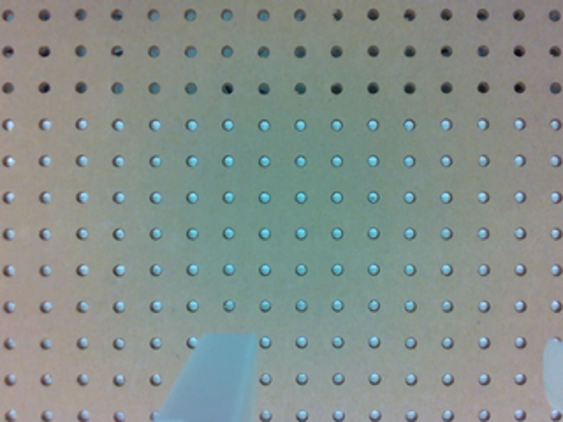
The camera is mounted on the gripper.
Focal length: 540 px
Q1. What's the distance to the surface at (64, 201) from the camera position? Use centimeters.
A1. 37.1 centimeters

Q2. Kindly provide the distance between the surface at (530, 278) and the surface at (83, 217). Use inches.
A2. 12.1 inches

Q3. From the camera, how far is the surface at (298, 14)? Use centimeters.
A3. 37.4 centimeters

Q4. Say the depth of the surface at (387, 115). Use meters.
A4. 0.370 meters

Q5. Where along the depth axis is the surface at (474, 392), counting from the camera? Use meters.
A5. 0.370 meters

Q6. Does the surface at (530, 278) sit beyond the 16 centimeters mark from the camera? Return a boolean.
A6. true

